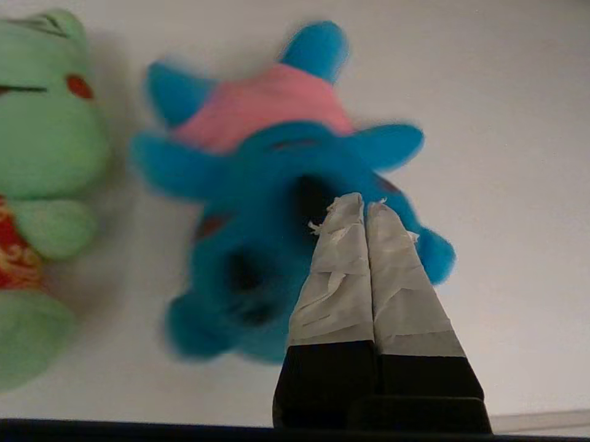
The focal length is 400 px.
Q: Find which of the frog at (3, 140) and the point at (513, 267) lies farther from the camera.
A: the point at (513, 267)
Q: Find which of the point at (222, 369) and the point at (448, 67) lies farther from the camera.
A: the point at (448, 67)
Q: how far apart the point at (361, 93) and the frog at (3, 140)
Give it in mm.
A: about 236 mm
